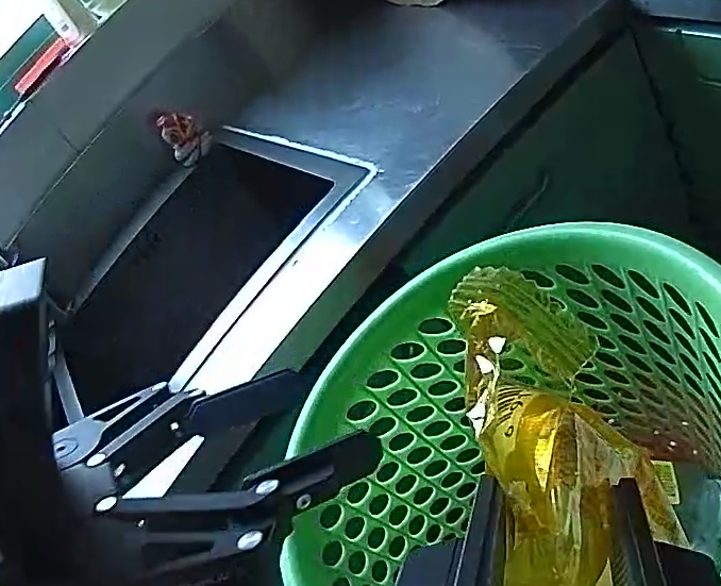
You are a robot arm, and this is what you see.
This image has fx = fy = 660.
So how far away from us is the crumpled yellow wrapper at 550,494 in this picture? 11.4 centimetres
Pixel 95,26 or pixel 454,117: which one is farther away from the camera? Pixel 95,26
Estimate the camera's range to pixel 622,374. 40.3 centimetres
